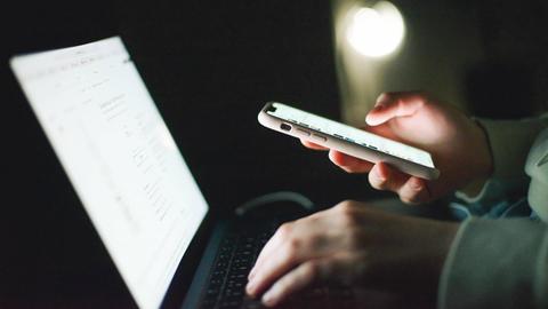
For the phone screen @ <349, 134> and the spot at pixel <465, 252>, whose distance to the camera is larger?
the phone screen @ <349, 134>
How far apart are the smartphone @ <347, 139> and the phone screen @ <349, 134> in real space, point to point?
around 2.2 cm
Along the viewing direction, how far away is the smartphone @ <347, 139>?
around 55.9 cm
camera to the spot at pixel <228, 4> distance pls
around 65.3 cm
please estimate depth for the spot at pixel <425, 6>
around 72.9 cm
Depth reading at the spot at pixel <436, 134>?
around 63.0 cm
